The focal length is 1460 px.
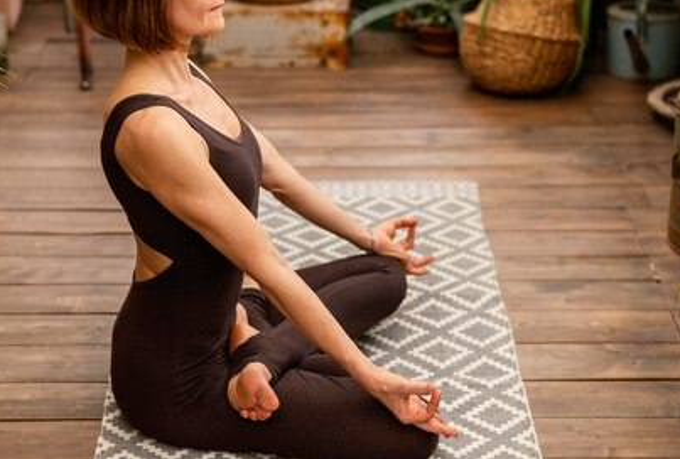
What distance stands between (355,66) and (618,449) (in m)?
2.36

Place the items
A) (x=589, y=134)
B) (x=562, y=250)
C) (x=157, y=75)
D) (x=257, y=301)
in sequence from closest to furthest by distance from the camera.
(x=157, y=75) < (x=257, y=301) < (x=562, y=250) < (x=589, y=134)

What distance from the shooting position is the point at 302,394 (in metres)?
2.62

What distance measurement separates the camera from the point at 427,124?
4337mm

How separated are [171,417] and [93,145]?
1.65 metres

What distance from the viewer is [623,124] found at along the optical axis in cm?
434

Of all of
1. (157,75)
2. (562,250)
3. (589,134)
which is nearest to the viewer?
(157,75)

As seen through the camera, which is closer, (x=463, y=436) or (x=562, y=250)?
(x=463, y=436)

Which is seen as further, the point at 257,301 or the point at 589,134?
the point at 589,134

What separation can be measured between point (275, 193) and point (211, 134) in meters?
0.48

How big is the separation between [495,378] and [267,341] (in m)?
0.53

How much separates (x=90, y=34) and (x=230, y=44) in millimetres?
490

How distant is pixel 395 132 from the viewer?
427 cm

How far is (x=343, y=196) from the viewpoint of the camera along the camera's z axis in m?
3.81

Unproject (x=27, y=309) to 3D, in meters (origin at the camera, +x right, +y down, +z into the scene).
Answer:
(-0.70, 0.18, 3.26)

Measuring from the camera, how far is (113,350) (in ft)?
8.92

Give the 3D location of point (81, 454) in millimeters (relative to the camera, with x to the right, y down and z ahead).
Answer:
(-479, 417, 2726)

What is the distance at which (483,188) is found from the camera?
12.8 feet

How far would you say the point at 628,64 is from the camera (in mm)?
4696

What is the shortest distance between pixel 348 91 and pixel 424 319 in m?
1.55

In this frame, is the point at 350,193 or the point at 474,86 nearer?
the point at 350,193

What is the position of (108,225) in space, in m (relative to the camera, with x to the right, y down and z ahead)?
(-0.58, -0.01, 3.67)

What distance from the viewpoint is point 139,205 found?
8.20 ft
